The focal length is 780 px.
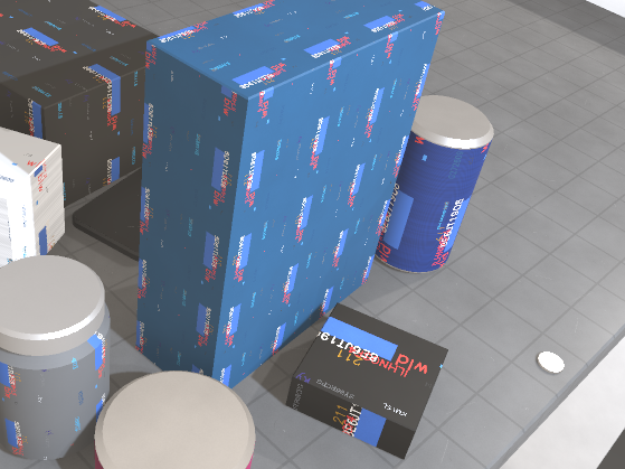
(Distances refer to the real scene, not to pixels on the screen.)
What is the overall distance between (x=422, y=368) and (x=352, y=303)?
9.3cm

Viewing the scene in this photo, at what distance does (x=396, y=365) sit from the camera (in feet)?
1.579

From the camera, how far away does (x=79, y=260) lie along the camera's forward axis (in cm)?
54.8

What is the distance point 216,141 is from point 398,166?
0.603 ft

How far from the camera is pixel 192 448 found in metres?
0.404

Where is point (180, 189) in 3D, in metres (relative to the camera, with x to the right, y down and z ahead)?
(-0.067, -0.023, 0.393)

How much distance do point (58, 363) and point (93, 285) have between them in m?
0.042

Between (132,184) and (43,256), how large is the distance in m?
0.216

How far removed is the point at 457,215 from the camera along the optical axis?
22.33 inches

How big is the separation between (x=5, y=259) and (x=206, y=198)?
0.622ft

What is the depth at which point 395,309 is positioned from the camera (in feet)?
1.848

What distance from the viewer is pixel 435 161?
530 millimetres

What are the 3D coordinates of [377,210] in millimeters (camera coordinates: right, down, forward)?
(44, -16, 524)

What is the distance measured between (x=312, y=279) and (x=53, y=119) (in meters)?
0.211

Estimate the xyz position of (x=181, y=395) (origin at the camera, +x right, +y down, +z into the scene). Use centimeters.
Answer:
(-7.2, 8.9, 42.9)

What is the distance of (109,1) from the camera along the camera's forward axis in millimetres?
872

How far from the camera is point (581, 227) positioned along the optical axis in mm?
684

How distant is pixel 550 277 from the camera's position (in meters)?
0.623
